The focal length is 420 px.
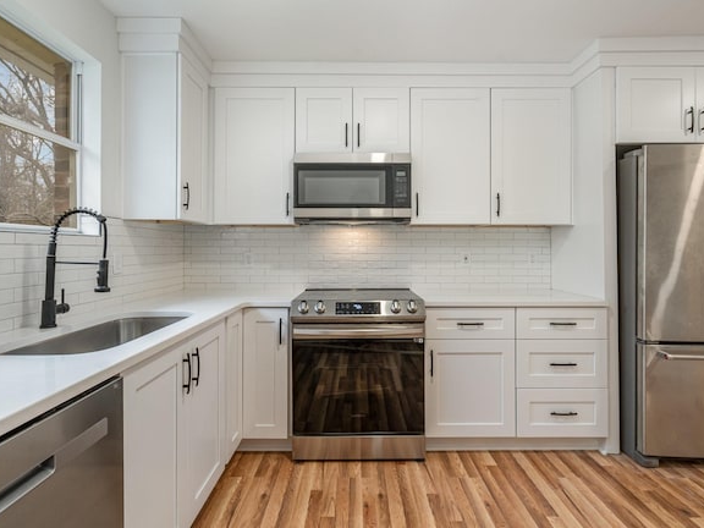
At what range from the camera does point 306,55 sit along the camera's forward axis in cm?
276

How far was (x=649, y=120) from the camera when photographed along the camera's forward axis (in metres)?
2.55

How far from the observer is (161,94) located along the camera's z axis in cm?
242

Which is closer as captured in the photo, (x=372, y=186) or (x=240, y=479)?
(x=240, y=479)

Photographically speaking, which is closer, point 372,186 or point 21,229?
point 21,229

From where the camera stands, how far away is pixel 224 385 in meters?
2.24

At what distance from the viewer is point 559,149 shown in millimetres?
2860

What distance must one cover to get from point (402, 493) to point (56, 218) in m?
2.17

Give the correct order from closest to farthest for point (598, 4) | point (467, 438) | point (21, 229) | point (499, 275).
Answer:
point (21, 229)
point (598, 4)
point (467, 438)
point (499, 275)

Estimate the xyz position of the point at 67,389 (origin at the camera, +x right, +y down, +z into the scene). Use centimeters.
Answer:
(-65, 29, 97)

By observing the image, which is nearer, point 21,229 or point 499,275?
point 21,229

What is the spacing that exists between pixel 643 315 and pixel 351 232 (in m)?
1.91

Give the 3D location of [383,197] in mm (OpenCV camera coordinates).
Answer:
(202, -430, 2720)

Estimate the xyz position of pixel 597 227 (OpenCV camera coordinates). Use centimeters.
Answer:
(152, -22, 260)

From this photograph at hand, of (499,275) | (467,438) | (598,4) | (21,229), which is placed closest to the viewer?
(21,229)

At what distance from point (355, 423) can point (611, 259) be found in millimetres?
1833

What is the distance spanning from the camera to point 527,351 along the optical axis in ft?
8.44

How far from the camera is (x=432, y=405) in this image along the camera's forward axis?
2.58 m

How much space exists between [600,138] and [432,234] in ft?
4.04

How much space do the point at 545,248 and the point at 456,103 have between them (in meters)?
1.28

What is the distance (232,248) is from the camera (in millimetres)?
3189

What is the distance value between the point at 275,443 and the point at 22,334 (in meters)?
1.55

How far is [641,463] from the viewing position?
7.85ft
